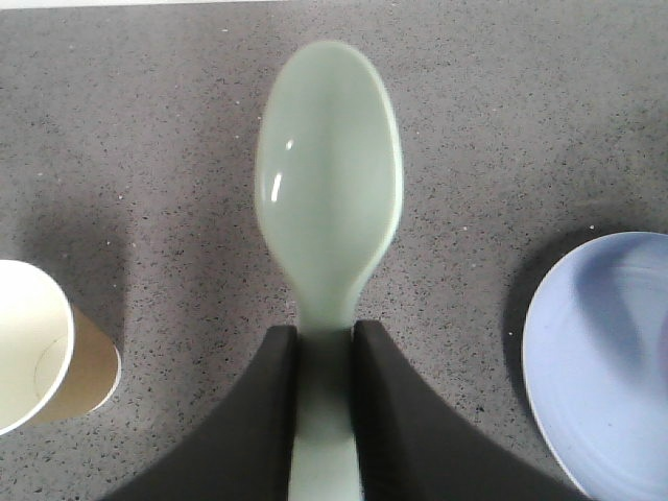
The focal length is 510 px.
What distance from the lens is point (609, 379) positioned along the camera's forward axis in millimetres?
386

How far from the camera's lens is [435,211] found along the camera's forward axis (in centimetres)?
44.2

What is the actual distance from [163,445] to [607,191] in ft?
1.374

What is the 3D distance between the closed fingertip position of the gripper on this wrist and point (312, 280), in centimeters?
1.8

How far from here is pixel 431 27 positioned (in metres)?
0.523

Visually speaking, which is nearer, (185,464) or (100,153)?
(185,464)

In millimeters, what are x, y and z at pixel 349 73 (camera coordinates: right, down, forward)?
(6, -38, 128)

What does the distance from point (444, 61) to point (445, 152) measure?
0.104 metres

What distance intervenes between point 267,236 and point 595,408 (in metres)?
0.352

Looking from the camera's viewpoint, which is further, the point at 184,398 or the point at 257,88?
the point at 257,88

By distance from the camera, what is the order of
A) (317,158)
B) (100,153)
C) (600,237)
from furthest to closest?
1. (100,153)
2. (600,237)
3. (317,158)

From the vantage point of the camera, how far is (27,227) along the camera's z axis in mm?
420

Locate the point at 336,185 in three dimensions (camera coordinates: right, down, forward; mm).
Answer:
(3, -10, 124)

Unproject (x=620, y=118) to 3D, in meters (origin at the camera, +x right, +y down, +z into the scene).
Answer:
(0.281, -0.103, 0.495)

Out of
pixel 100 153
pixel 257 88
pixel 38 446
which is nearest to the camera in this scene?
pixel 38 446

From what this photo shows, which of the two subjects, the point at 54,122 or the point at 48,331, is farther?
the point at 54,122

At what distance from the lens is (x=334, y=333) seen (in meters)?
0.117

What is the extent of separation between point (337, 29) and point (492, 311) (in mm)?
307

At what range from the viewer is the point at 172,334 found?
39.0 cm

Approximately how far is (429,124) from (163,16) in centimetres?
28.0

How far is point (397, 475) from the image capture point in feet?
0.217

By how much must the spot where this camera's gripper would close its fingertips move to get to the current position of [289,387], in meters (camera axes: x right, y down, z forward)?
(-0.006, -0.001, -0.028)

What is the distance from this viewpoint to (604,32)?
0.534 meters

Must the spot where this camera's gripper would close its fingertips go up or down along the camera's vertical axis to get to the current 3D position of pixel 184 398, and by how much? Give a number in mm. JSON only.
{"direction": "down", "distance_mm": 93}

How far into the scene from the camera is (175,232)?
16.62 inches

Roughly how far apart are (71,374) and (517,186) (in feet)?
1.220

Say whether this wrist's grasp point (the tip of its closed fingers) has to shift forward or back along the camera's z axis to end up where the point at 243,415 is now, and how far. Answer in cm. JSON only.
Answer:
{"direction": "back", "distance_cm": 4.1}
